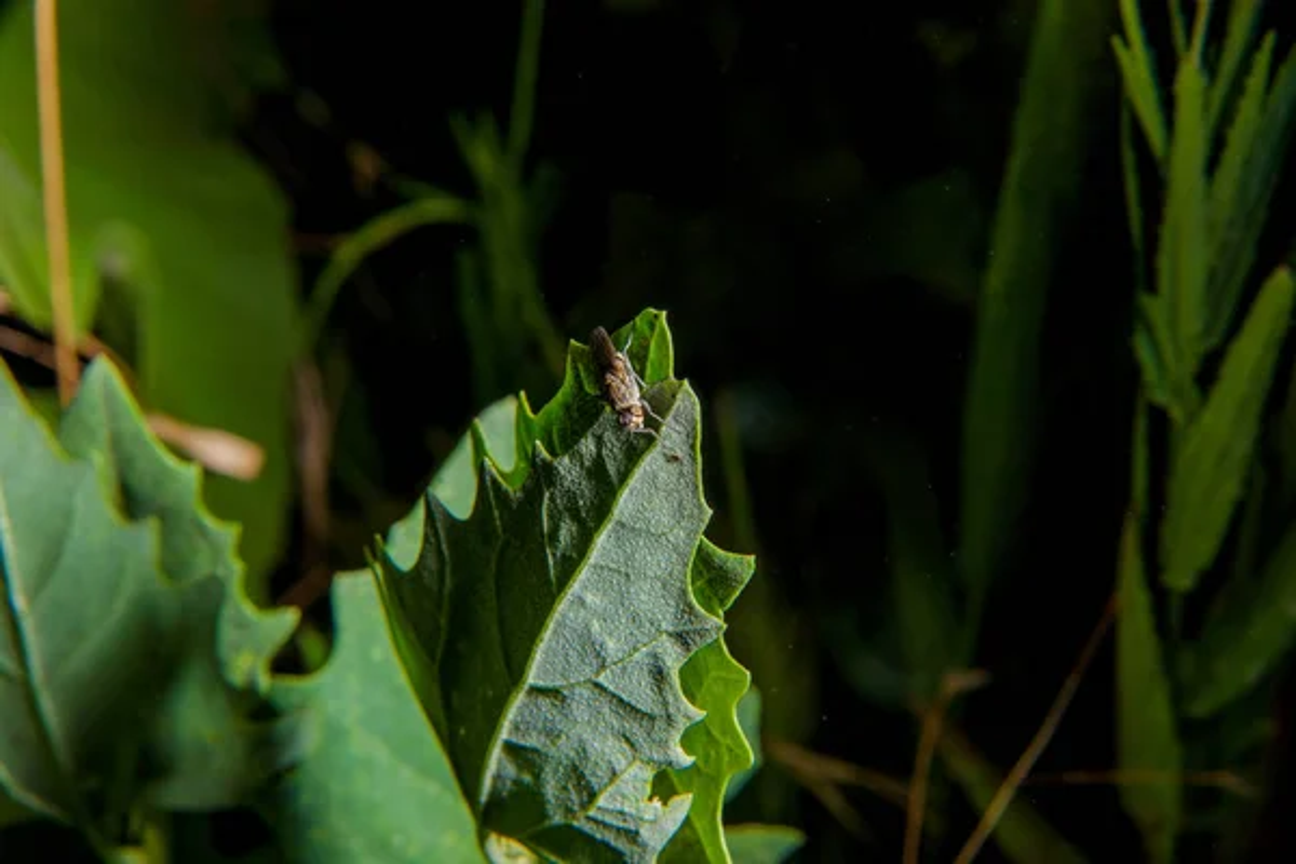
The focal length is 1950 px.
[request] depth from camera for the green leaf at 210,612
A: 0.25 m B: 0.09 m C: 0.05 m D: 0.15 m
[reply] D
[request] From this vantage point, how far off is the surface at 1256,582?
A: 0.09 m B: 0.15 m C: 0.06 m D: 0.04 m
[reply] B
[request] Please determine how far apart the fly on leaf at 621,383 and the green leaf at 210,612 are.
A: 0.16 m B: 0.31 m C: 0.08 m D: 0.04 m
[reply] D
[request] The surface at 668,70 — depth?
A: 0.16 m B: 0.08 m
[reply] A
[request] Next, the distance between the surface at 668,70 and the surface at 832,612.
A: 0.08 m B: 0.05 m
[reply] B
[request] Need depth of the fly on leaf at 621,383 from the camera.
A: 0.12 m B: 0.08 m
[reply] A
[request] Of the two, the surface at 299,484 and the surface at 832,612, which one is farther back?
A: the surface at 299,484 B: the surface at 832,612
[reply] A
